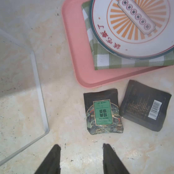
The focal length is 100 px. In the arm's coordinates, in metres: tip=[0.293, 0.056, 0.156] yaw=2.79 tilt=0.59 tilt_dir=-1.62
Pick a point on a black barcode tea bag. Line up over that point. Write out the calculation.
Black barcode tea bag: pixel (144, 105)
Where the gripper would land: (94, 118)
Error right in the picture ~ 0.103 m
Error up in the picture ~ 0.028 m
Picture right, in the arm's axes = (cos(yaw), sin(yaw)) = (cos(2.79), sin(2.79)) = (-0.939, 0.344)
Picture up, in the arm's axes = (-sin(yaw), cos(yaw)) = (-0.344, -0.939)
Move = error right * picture right + error up * picture up = 0.103 * (-0.939, 0.344) + 0.028 * (-0.344, -0.939) = (-0.106, 0.009) m
Target = tip + move = (0.293, 0.056) + (-0.106, 0.009) = (0.187, 0.065) m
Distance to move = sqrt((-0.106)**2 + 0.009**2) = 0.106 m
Lined up before moving (within 0.02 m)? 0.106 >= 0.02, so no
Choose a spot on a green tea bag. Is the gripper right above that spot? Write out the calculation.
Green tea bag: pixel (103, 112)
Where the gripper would land: (94, 118)
Error right in the picture ~ 0.019 m
Error up in the picture ~ 0.013 m
Picture right, in the arm's axes = (cos(yaw), sin(yaw)) = (cos(2.79), sin(2.79)) = (-0.939, 0.344)
Picture up, in the arm's axes = (-sin(yaw), cos(yaw)) = (-0.344, -0.939)
Move = error right * picture right + error up * picture up = 0.019 * (-0.939, 0.344) + 0.013 * (-0.344, -0.939) = (-0.022, -0.006) m
Target = tip + move = (0.293, 0.056) + (-0.022, -0.006) = (0.271, 0.050) m
Distance to move = sqrt((-0.022)**2 + (-0.006)**2) = 0.023 m
Lined up (within 0.02 m)? 0.023 >= 0.02, so no
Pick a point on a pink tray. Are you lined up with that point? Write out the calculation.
Pink tray: pixel (75, 52)
Where the gripper would land: (94, 118)
Error right in the picture ~ -0.044 m
Error up in the picture ~ 0.140 m
Picture right, in the arm's axes = (cos(yaw), sin(yaw)) = (cos(2.79), sin(2.79)) = (-0.939, 0.344)
Picture up, in the arm's axes = (-sin(yaw), cos(yaw)) = (-0.344, -0.939)
Move = error right * picture right + error up * picture up = -0.044 * (-0.939, 0.344) + 0.140 * (-0.344, -0.939) = (-0.007, -0.147) m
Target = tip + move = (0.293, 0.056) + (-0.007, -0.147) = (0.286, -0.091) m
Distance to move = sqrt((-0.007)**2 + (-0.147)**2) = 0.147 m
Lined up (within 0.02 m)? 0.147 >= 0.02, so no
